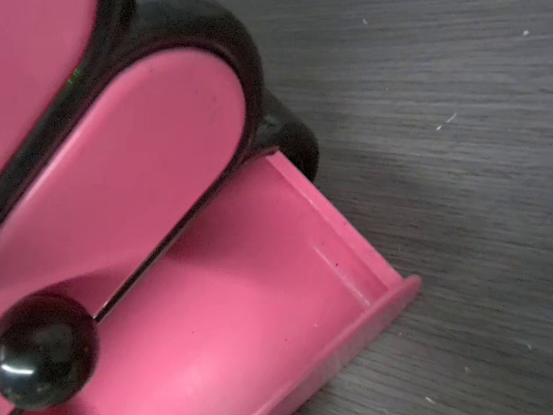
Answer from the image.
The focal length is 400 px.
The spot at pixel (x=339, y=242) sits 14.2 centimetres from the camera.
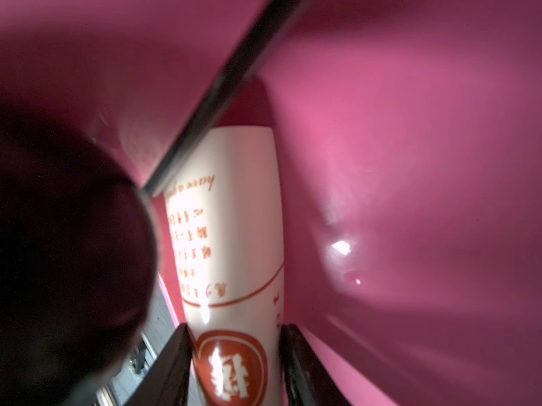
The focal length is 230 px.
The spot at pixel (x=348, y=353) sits 9.9 centimetres from the camera.
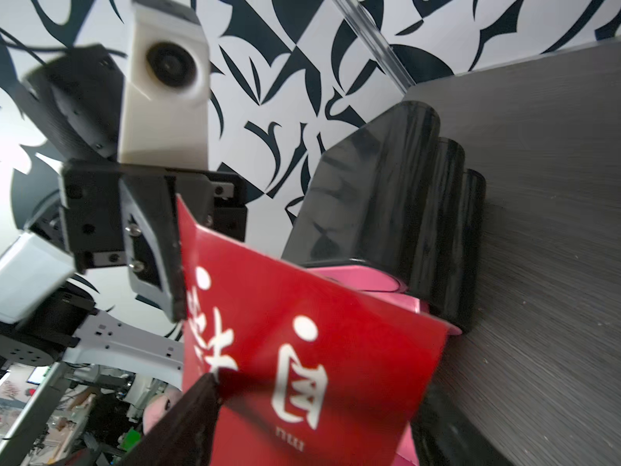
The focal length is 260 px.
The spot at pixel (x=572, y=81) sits 34.4 centimetres from the camera.
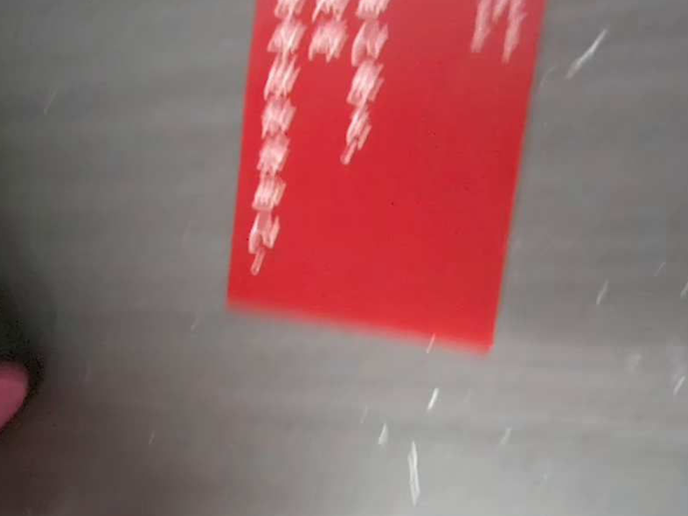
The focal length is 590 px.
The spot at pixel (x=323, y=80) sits 21.5 centimetres from the camera.
